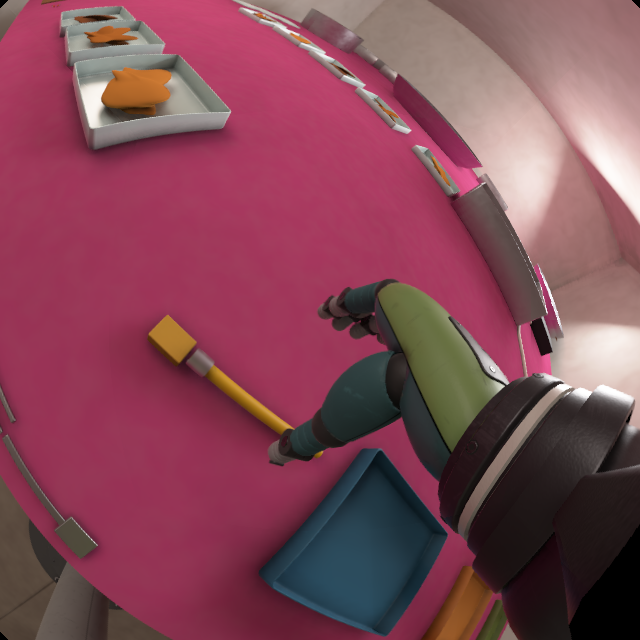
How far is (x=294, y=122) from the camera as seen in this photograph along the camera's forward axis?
645 mm

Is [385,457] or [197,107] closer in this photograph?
[385,457]

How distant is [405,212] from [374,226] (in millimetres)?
249

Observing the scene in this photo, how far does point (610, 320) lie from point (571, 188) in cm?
228.4

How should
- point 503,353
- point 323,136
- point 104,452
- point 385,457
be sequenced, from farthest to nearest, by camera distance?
1. point 503,353
2. point 323,136
3. point 385,457
4. point 104,452

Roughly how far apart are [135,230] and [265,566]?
1.592 ft

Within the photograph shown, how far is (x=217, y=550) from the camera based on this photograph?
22.4cm

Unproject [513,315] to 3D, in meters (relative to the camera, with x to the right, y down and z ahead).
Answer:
(1.164, -0.027, 1.330)

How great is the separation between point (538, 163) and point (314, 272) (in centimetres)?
493.4

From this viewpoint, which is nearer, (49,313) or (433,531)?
(49,313)

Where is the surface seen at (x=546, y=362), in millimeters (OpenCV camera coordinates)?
(2192, 411, 1935)

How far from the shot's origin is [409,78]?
129.04 inches

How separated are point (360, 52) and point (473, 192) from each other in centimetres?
404.7

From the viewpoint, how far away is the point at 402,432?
0.47 m

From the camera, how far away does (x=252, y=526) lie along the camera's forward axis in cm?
26.2

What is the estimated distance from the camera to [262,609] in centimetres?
20.7

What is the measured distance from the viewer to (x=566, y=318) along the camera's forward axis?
9.142 feet

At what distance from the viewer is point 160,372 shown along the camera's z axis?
27.3 cm

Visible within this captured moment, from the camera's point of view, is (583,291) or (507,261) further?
(583,291)

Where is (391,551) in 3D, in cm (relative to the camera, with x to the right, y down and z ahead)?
(13.0, 42.2, 35.1)

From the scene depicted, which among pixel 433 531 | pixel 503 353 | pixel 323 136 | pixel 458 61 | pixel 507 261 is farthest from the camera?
pixel 458 61

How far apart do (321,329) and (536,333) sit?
7.239 feet

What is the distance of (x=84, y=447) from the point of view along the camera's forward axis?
188 mm
